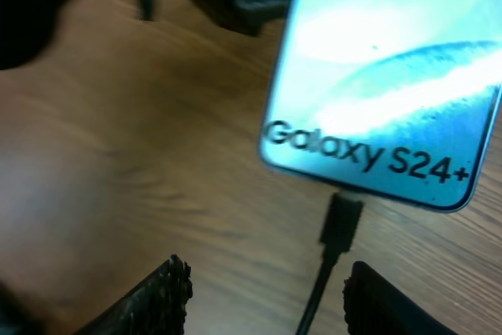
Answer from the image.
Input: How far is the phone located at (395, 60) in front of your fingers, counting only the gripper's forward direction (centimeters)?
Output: Roughly 3.4 cm
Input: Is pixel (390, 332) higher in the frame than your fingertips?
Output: No
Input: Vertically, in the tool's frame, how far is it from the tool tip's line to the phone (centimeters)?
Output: Up by 6.0 cm
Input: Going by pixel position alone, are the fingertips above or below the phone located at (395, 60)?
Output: Below
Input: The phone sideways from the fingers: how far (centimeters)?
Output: Right by 4.1 cm
